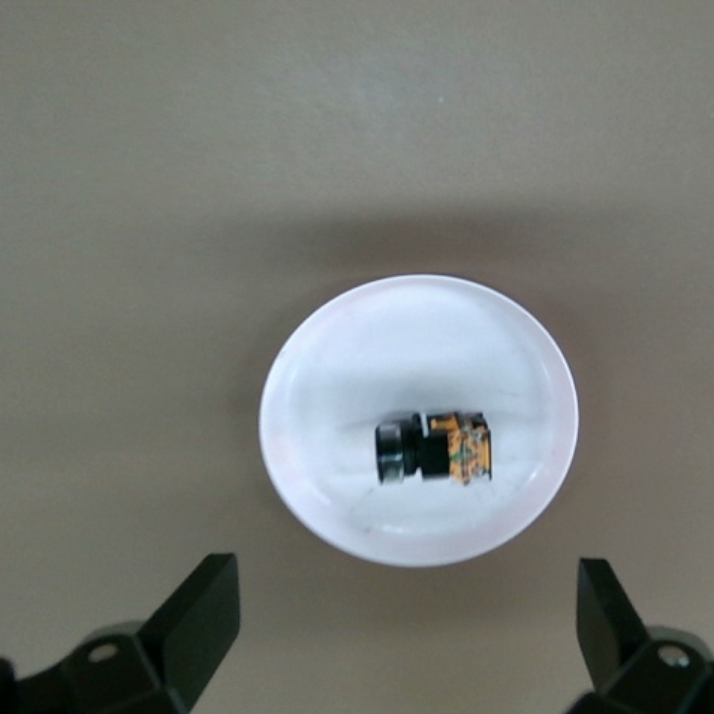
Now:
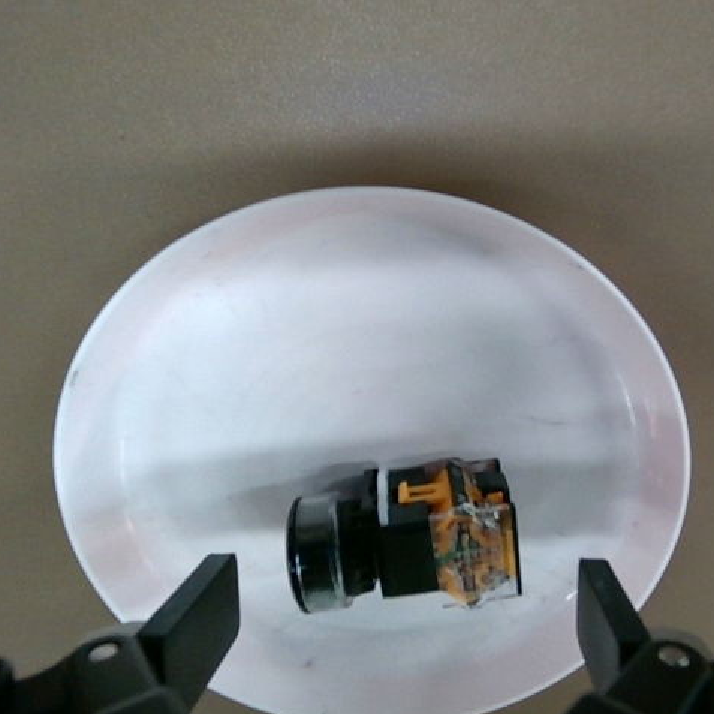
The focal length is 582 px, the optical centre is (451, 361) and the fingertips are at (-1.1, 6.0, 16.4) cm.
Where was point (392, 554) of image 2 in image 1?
[428, 453]
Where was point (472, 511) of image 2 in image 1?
[468, 431]
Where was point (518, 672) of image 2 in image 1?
[489, 531]
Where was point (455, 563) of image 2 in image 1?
[459, 460]
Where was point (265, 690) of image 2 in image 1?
[344, 541]
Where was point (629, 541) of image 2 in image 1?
[547, 462]
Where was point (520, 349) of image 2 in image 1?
[496, 354]
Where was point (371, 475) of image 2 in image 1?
[417, 416]
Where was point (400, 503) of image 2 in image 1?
[432, 429]
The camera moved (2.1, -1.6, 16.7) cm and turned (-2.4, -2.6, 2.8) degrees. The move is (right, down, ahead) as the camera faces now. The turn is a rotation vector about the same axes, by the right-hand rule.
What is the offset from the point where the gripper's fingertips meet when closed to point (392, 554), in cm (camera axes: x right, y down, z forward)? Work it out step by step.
Same point in image 1: (428, 453)
Lens distortion: small
Corrected for the turn = (428, 453) rotated by (2.4, 2.6, -2.8) degrees = (458, 428)
Disparity in y = 428 - 554 = -126 px
Pixels from centre = 428 - 361 = 67 px
Depth = (focal length · move down - pixels from centre · move ahead) / disparity = (582 · (-1.6) - 67 · 16.7) / (-126) = (-931.2 - 1118.9) / (-126) = -2050.1 / (-126) = 16.3 cm
Right of the camera = (x - centre x) · depth / focal length = (392 - 451) · 16.3 / 582 = -1.7 cm
Down from the camera = (y - centre y) · depth / focal length = (554 - 361) · 16.3 / 582 = 5.4 cm
From the fingertips = (right, down, depth) - fingertips = (-1.7, 5.4, 16.3) - (-1.1, 6.0, 16.4) = (-0.6, -0.6, -0.1) cm
Would closing now pinch that exact spot? yes
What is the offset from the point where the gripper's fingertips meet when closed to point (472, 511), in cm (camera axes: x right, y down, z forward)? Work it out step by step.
Same point in image 1: (468, 431)
Lens distortion: small
Corrected for the turn = (468, 431) rotated by (2.4, 2.6, -2.8) degrees = (497, 405)
Disparity in y = 405 - 511 = -106 px
Pixels from centre = 405 - 361 = 44 px
Depth = (focal length · move down - pixels from centre · move ahead) / disparity = (582 · (-1.6) - 44 · 16.7) / (-106) = (-931.2 - 734.8) / (-106) = -1666 / (-106) = 15.7 cm
Right of the camera = (x - centre x) · depth / focal length = (472 - 451) · 15.7 / 582 = 0.6 cm
Down from the camera = (y - centre y) · depth / focal length = (511 - 361) · 15.7 / 582 = 4.0 cm
From the fingertips = (right, down, depth) - fingertips = (0.6, 4.0, 15.7) - (-1.1, 6.0, 16.4) = (1.7, -2.0, -0.7) cm
Would closing now pinch that exact spot? no
